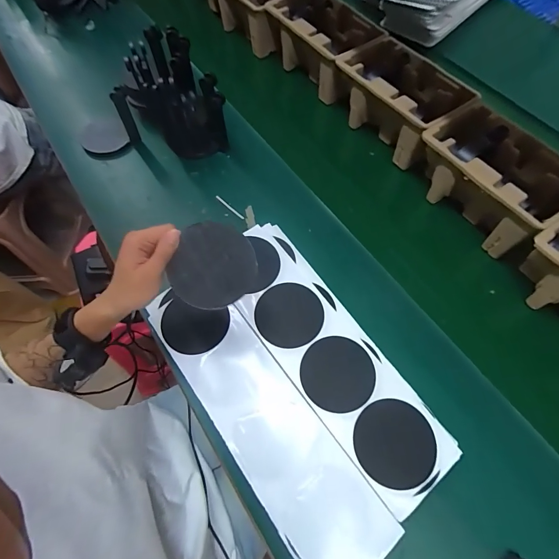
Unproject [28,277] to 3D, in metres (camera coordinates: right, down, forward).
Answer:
(-0.870, -0.007, 1.172)

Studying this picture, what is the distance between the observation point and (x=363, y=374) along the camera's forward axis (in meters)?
0.432

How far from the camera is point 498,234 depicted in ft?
1.711

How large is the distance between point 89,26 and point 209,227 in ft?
2.654

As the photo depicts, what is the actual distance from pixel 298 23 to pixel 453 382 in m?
0.709

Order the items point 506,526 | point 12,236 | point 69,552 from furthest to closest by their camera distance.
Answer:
point 12,236, point 506,526, point 69,552

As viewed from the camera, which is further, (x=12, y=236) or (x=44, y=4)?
(x=12, y=236)

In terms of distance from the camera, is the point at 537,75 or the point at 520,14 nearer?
the point at 537,75

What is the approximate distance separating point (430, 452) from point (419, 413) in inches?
1.70

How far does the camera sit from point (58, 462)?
0.836 feet

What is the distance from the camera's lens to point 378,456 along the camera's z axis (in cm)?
39.3

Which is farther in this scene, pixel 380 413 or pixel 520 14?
pixel 520 14

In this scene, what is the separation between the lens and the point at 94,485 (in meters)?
0.271

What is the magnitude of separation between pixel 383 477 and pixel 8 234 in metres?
1.178

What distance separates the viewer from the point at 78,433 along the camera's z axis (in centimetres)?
28.7

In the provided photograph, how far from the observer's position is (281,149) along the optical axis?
748 millimetres

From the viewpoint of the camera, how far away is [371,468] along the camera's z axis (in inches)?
15.26

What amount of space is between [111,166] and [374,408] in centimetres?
61.6

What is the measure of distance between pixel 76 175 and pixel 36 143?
1.423 ft

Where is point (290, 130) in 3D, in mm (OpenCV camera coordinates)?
(24, -330, 746)

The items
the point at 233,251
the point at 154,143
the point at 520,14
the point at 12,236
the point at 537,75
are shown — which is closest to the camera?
the point at 233,251

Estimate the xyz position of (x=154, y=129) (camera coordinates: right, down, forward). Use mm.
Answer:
(-244, -292, 656)

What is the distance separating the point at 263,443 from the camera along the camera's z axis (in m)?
0.418
